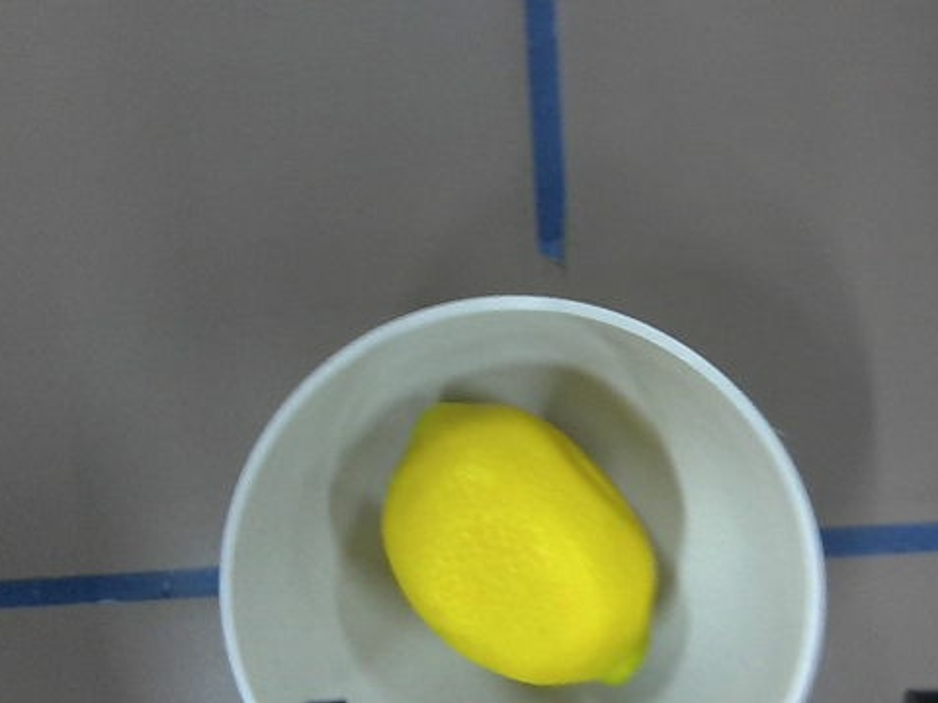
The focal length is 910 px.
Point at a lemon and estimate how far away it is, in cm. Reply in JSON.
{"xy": [520, 555], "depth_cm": 26.5}
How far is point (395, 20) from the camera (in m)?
0.309
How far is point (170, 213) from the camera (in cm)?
32.0
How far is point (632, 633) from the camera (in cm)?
27.2
